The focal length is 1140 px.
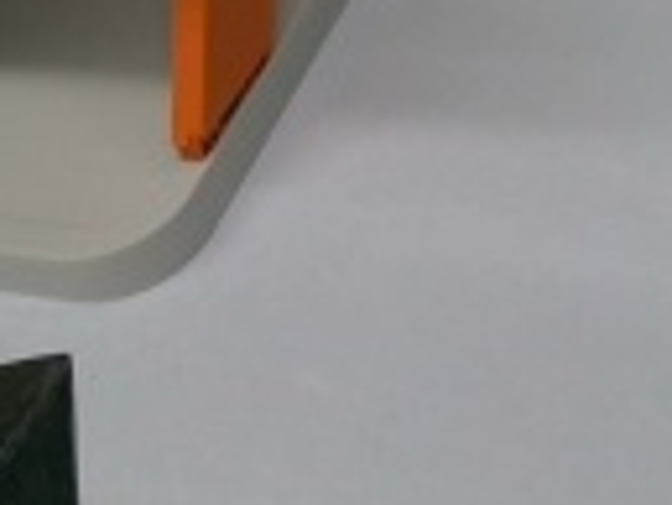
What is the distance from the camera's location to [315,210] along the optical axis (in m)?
0.23

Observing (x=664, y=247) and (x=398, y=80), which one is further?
(x=398, y=80)

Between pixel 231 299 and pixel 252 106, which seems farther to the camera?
pixel 252 106

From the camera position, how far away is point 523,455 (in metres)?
0.18

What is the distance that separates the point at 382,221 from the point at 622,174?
1.86 inches

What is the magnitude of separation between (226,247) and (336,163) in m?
0.03

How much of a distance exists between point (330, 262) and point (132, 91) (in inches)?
2.73

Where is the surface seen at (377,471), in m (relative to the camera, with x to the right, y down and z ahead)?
(0.007, 0.036, 0.184)

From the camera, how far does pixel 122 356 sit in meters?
0.21

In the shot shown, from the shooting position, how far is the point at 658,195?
0.22 meters

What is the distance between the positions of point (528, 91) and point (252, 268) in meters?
0.07

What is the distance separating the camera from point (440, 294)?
0.21 meters

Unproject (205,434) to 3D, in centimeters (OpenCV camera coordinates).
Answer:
(-2.3, 3.2, 19.7)

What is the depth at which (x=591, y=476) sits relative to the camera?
0.17 meters

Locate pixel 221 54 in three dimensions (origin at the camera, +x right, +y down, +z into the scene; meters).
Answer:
(-0.023, -0.040, 0.233)

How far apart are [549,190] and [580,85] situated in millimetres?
33

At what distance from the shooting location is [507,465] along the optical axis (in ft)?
0.59

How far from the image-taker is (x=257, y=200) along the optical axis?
240mm

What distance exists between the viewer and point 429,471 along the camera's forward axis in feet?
0.60
